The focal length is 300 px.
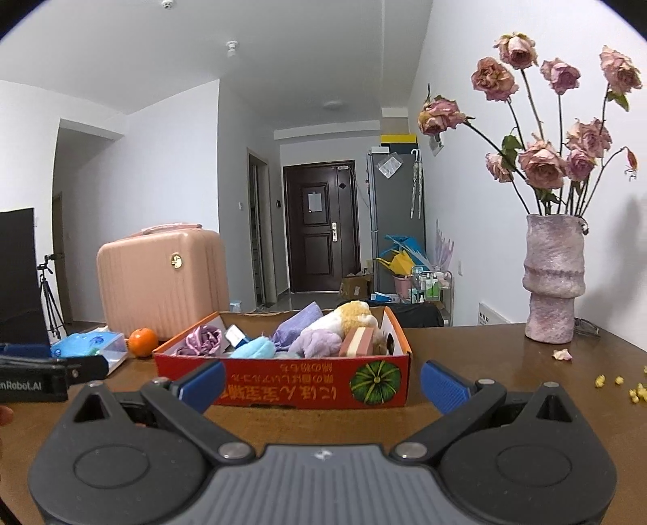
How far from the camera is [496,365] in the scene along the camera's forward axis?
1.347ft

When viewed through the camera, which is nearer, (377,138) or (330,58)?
(330,58)

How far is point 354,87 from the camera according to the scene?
296.0cm

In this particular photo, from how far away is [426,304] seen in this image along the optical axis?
3.978 feet

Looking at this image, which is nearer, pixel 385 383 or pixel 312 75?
pixel 385 383

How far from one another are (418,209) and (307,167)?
2.503m

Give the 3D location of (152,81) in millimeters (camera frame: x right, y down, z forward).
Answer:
(-1759, -2157, 2136)

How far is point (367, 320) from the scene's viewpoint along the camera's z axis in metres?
0.438

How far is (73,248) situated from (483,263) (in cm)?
468.6

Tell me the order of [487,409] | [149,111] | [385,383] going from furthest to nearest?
[149,111] → [385,383] → [487,409]

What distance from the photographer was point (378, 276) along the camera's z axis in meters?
3.127

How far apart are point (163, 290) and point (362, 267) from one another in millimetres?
4471

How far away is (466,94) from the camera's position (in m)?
1.216

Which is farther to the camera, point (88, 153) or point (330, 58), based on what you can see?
point (88, 153)

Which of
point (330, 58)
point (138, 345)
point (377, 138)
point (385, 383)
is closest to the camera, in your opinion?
point (385, 383)

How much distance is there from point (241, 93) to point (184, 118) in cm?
78.2

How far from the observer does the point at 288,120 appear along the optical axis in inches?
156.02

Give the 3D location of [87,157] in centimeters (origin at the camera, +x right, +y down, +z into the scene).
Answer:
(-321.5, -182.2, 282.7)

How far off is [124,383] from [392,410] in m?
0.418

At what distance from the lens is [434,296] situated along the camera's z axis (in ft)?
6.194

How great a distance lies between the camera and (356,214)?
15.597 ft

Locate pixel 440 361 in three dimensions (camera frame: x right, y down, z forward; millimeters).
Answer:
(188, 113, 453)

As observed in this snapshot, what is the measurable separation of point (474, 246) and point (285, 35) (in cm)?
227.3
